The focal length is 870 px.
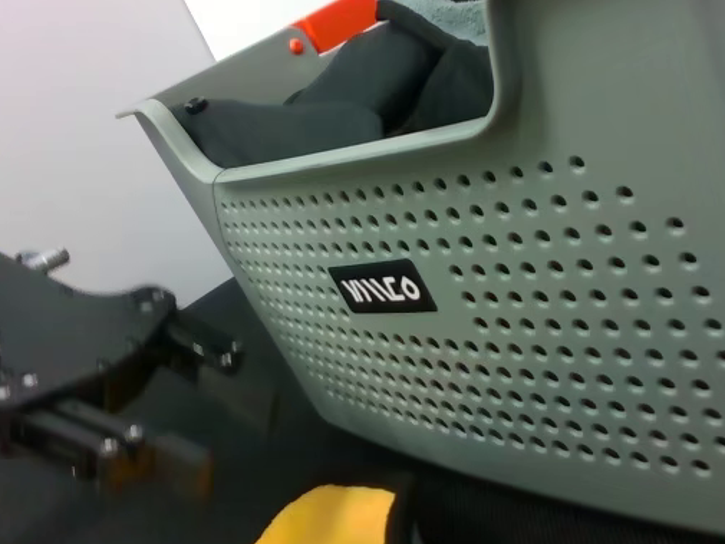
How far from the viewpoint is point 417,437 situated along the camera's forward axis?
379mm

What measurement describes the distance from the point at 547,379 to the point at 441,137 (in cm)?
9.4

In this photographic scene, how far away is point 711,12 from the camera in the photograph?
6.95 inches

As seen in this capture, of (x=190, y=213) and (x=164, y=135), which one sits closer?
(x=164, y=135)

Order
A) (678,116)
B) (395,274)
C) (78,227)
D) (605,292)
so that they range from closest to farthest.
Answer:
1. (678,116)
2. (605,292)
3. (395,274)
4. (78,227)

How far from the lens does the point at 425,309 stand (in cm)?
31.0

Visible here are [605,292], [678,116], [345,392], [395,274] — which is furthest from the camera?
[345,392]

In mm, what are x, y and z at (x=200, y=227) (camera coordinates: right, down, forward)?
(-155, -43, 842)

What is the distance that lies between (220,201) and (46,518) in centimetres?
27.6

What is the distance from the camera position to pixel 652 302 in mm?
233

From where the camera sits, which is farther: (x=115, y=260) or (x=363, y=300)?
(x=115, y=260)

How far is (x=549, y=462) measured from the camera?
312mm

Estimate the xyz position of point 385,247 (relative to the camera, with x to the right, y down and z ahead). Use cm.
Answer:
(0.8, -0.9, 30.6)

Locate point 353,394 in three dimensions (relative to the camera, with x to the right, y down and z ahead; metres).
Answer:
(-0.004, 0.057, 0.405)

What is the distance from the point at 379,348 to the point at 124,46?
55.8cm

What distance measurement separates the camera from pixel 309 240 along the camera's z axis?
34.3cm

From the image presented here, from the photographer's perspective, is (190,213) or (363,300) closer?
(363,300)

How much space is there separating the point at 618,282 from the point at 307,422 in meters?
0.290

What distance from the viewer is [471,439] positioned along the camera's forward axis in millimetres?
342

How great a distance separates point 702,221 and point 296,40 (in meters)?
0.340

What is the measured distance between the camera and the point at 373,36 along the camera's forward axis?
39.3 centimetres

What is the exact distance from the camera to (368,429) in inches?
16.44

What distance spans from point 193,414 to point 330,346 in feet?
0.752
